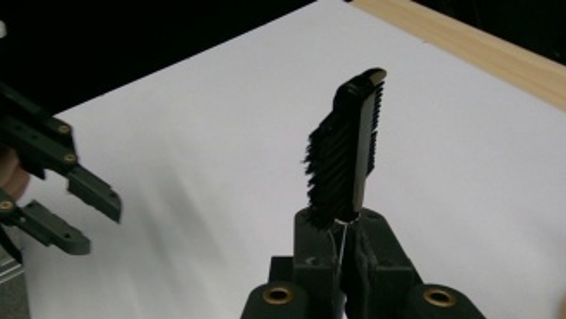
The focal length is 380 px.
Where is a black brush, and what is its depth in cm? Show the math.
Pixel: (340, 150)
Edge pixels: (310, 143), (373, 152)
Size in pixels = sqrt((373 - 310)^2 + (152 - 143)^2) = 64 px
Real size ≈ 1.5 cm
Depth = focal length * real size / size in pixels = 380 * 1.5 / 64 = 8.9 cm
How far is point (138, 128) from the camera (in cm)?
43.9
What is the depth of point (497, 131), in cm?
34.7
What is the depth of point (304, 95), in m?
0.426
